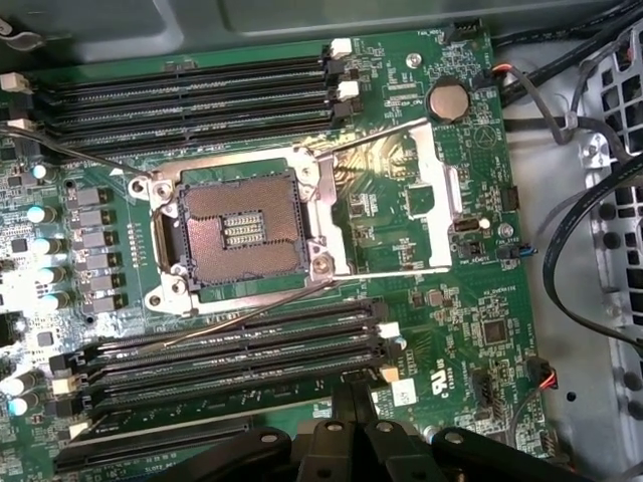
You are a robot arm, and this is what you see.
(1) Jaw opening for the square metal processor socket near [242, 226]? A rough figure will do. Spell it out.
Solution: six centimetres
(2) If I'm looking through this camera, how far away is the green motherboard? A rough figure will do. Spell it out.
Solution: twenty centimetres
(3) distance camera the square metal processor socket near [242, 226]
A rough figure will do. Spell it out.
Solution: twenty centimetres
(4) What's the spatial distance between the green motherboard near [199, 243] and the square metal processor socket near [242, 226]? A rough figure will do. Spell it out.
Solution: two centimetres
